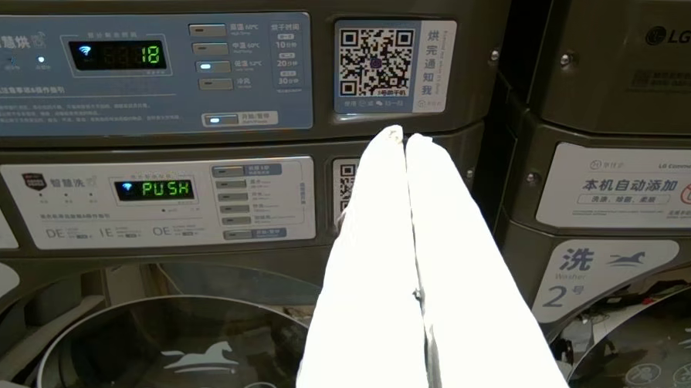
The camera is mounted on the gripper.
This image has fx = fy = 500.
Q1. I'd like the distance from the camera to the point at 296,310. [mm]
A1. 617 millimetres

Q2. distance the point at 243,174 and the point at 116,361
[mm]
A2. 371 millimetres

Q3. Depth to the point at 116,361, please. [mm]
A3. 668 millimetres

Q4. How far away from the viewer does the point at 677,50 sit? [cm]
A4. 41.5 centimetres

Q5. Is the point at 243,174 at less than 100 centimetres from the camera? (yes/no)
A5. yes

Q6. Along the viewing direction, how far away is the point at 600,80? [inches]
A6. 17.3 inches

